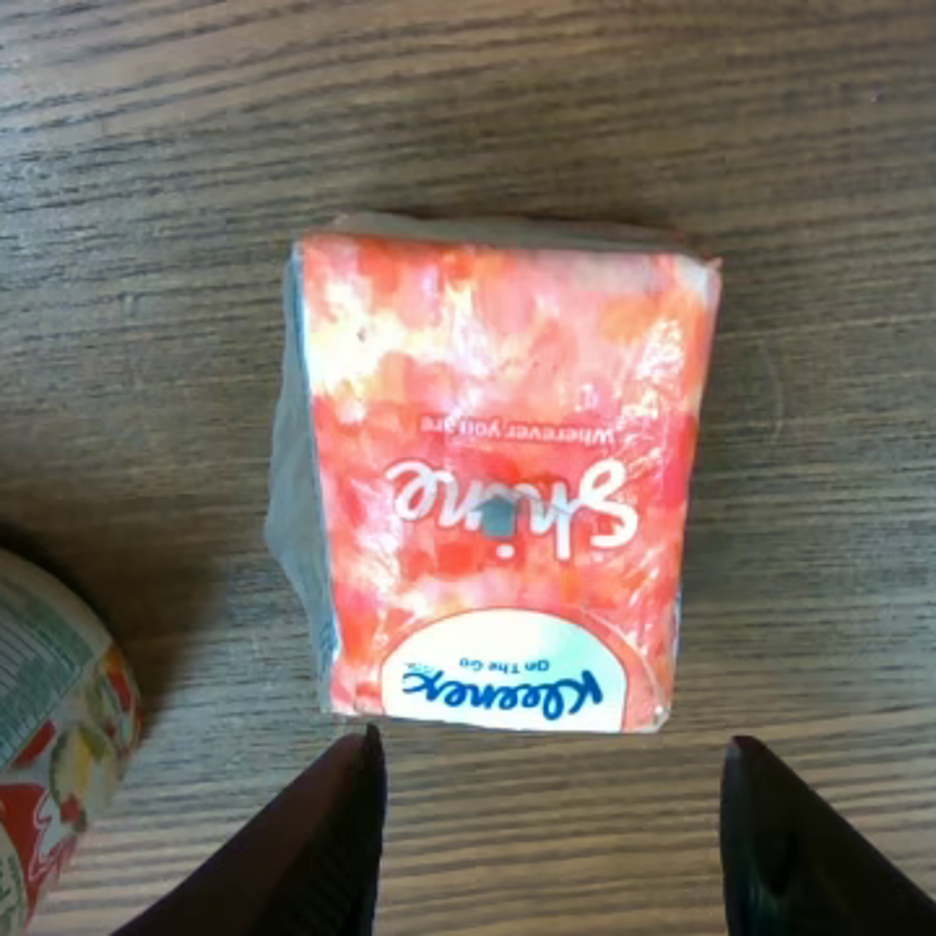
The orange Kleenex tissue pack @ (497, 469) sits 4 cm from the gripper's fingertips.
